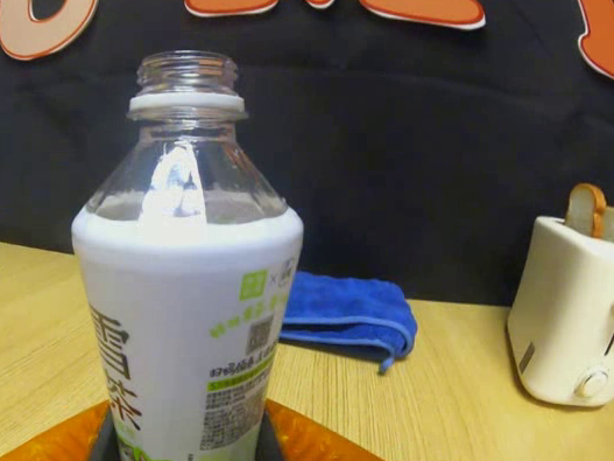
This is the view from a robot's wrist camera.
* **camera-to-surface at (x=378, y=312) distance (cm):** 35.9
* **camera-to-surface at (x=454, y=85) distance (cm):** 37.1
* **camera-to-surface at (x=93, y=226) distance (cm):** 7.0
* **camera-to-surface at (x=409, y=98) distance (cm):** 38.4
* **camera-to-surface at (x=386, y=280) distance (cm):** 45.4
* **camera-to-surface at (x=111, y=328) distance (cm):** 7.5
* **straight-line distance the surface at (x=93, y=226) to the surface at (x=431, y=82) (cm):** 40.5
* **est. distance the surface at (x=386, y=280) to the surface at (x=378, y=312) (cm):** 10.2
